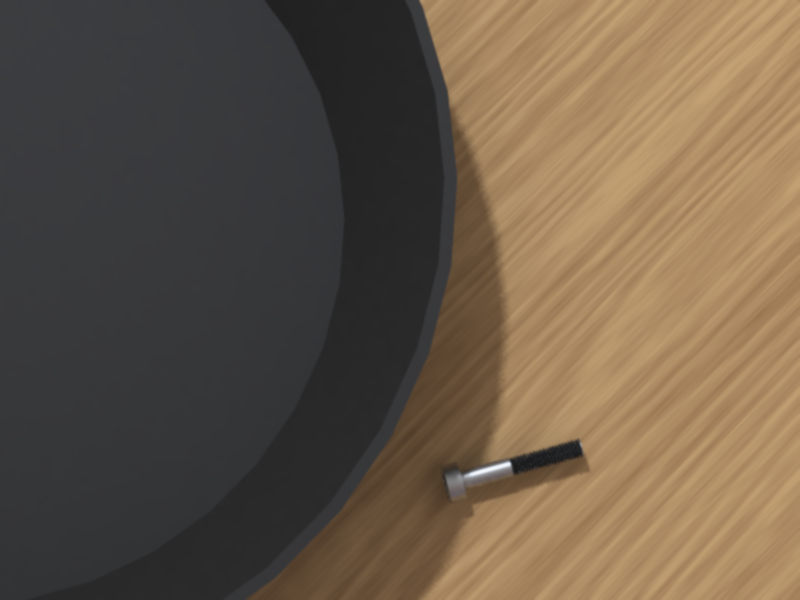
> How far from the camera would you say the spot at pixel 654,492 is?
about 29.1 inches
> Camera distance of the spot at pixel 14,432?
about 29.1 inches
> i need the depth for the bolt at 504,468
about 28.9 inches
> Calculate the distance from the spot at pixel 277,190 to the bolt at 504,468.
about 3.5 inches
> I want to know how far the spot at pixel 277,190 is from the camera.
about 29.6 inches
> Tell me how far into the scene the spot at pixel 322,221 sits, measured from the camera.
about 29.5 inches
